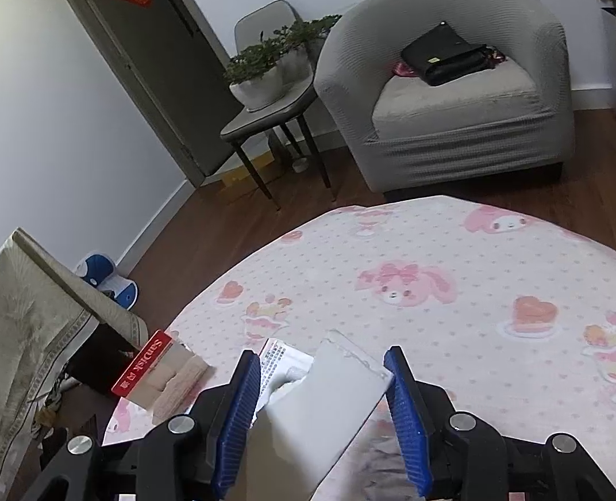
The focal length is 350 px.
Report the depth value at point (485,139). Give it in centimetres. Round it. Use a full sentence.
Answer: The distance between the camera and point (485,139) comes out to 83 cm.
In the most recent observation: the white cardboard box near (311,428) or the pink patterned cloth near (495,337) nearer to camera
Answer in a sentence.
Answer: The white cardboard box near (311,428) and the pink patterned cloth near (495,337) differ in depth, and the closer of them is the white cardboard box.
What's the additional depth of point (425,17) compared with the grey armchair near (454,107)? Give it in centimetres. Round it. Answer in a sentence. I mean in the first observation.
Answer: The depth gap between the grey armchair near (454,107) and the farther point (425,17) is 22 cm.
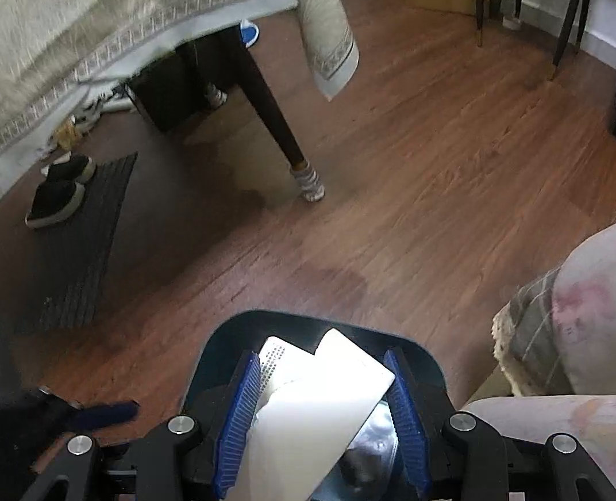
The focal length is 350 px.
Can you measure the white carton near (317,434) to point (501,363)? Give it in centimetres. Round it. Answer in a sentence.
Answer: The 3D distance between the white carton near (317,434) and point (501,363) comes to 28 cm.
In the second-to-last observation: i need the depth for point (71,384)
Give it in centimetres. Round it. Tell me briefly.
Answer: The range from the camera to point (71,384) is 141 cm.
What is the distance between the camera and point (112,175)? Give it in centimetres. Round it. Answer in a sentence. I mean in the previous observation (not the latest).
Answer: From where the picture was taken, point (112,175) is about 194 cm away.
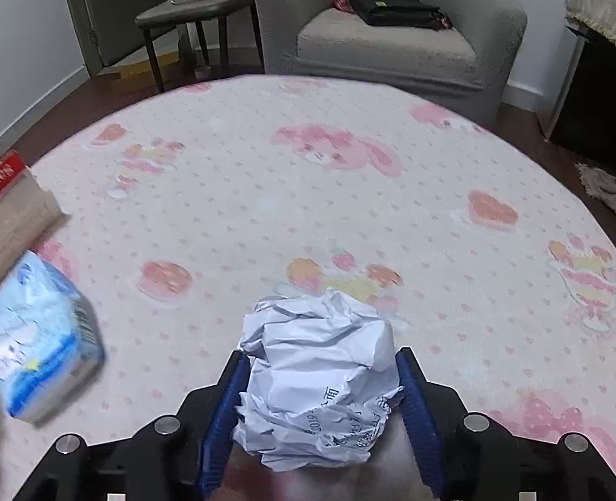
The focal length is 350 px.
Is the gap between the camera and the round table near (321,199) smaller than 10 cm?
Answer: no
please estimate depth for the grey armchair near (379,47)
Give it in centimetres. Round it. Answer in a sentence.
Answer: From the lens, the grey armchair near (379,47) is about 79 cm away.
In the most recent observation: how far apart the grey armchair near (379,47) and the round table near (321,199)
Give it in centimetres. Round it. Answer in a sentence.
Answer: A straight line from the grey armchair near (379,47) to the round table near (321,199) would be 80 cm long.
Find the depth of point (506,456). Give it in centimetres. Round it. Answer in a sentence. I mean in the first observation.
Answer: The estimated depth of point (506,456) from the camera is 6 cm.
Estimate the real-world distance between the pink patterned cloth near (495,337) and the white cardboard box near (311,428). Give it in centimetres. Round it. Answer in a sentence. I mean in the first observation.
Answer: Between the pink patterned cloth near (495,337) and the white cardboard box near (311,428), the distance is 15 cm.
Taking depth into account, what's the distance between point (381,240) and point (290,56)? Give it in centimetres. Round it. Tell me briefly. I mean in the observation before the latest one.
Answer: Point (381,240) and point (290,56) sit about 83 cm from each other.
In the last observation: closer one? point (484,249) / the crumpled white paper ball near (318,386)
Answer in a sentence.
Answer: Looking at point (484,249) and the crumpled white paper ball near (318,386), what sits nearer the lens is the crumpled white paper ball near (318,386).
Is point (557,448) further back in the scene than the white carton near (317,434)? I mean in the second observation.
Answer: no
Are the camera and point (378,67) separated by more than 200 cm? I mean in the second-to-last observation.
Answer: no
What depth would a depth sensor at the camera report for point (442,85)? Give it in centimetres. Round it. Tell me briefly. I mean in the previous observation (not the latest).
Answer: The z-distance from the camera to point (442,85) is 90 cm.
